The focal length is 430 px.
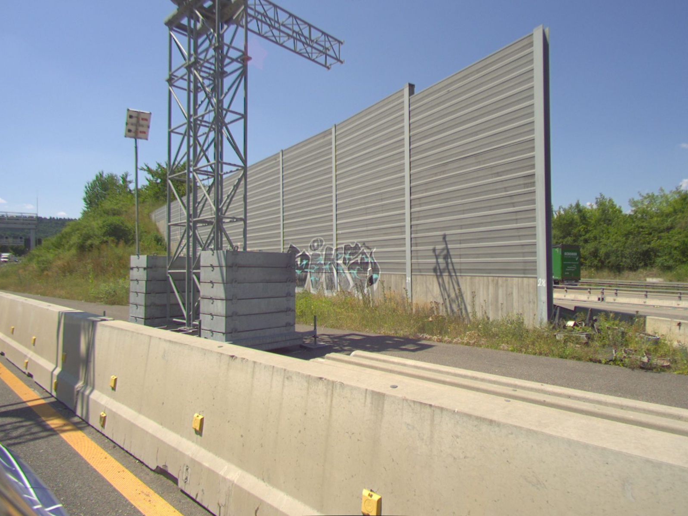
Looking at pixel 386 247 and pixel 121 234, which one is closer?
pixel 386 247

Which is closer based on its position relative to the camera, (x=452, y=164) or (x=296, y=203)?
(x=452, y=164)

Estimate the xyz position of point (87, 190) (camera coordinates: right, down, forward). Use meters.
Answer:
(-35.61, -9.10, 60.93)

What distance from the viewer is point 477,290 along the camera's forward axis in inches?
369

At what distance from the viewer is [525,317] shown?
779 centimetres

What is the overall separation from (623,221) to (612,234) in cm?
175

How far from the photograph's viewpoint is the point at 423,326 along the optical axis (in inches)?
362

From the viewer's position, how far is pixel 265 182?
63.6ft

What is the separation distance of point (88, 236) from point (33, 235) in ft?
106

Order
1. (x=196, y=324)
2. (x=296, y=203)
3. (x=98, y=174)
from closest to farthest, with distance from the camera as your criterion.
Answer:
(x=196, y=324) < (x=296, y=203) < (x=98, y=174)

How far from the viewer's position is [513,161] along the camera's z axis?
28.0 feet

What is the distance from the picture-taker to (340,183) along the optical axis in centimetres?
1445

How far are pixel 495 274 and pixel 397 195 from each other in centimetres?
389

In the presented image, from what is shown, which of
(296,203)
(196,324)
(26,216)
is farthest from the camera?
(26,216)

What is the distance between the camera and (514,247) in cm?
856

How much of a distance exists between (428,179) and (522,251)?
326cm

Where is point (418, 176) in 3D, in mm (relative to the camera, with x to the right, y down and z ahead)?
(1936, -2067, 11046)

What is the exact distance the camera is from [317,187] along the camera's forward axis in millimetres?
15777

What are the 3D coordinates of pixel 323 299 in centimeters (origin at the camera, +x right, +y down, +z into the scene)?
(-63, 127, 1341)

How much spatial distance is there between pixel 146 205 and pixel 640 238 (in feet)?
165

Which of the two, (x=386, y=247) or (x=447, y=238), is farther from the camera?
(x=386, y=247)

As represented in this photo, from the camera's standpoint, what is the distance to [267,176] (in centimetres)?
1906

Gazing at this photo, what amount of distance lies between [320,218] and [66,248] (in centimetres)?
2314
